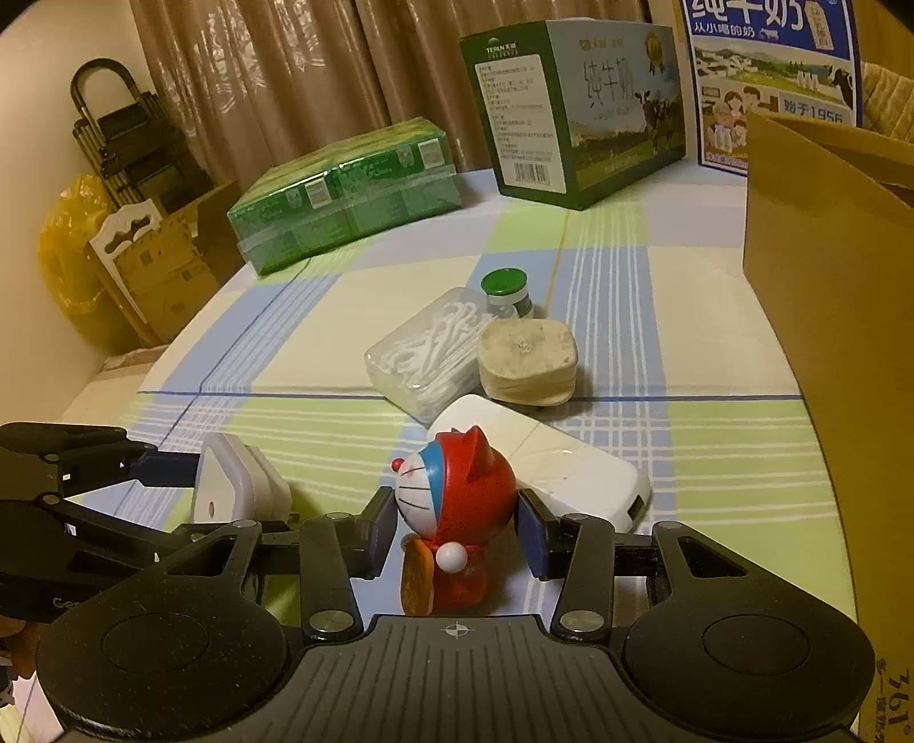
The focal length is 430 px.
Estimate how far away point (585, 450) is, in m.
0.181
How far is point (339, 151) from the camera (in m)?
0.484
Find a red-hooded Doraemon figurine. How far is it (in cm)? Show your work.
Pixel: (455, 491)
Opposite edges: (407, 523), (511, 516)
Apparent span = √((511 − 407)² + (523 − 516)²) = 104 px
Physical span ≈ 3.2 cm
Distance = focal length × physical span ÷ apparent span = 430 × 3.2 ÷ 104 = 13.2 cm
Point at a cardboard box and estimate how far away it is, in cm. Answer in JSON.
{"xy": [578, 102], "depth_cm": 32.7}
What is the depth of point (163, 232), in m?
0.889
